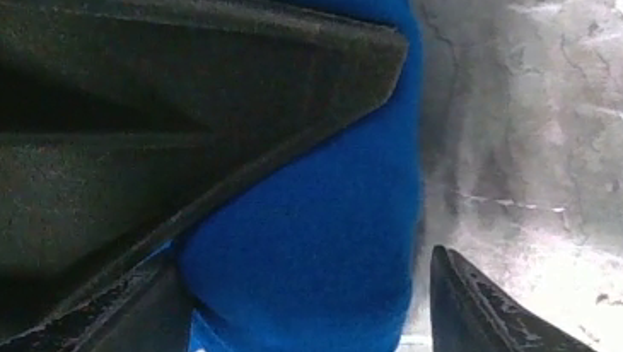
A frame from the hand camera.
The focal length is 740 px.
The spot at pixel (302, 340) appears at a camera distance of 135 millimeters.
The spot at pixel (620, 226) and the spot at pixel (120, 163) differ in depth, and the closer of them is the spot at pixel (120, 163).
The camera depth at the spot at pixel (427, 264) is 169 millimeters.
Seen from the camera, of the spot at pixel (427, 144) and the spot at pixel (309, 163) the further one is the spot at pixel (427, 144).
The range from the camera to the spot at pixel (31, 35) is 101 millimeters.
